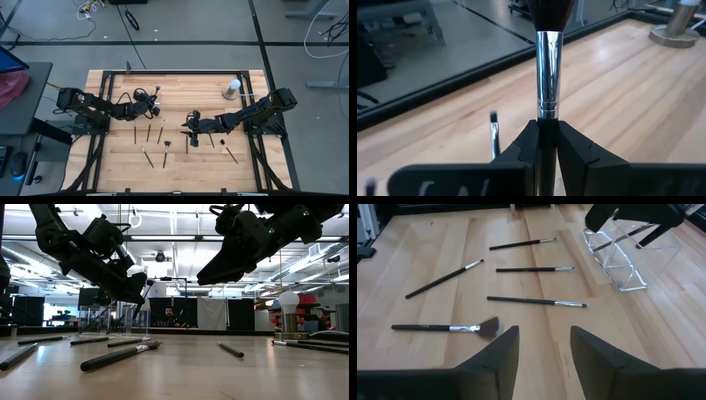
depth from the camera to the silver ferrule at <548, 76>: 8.7 cm
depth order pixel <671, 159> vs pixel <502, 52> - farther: Pixel <502, 52>
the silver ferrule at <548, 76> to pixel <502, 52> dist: 218.2 cm
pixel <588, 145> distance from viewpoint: 7.2 cm
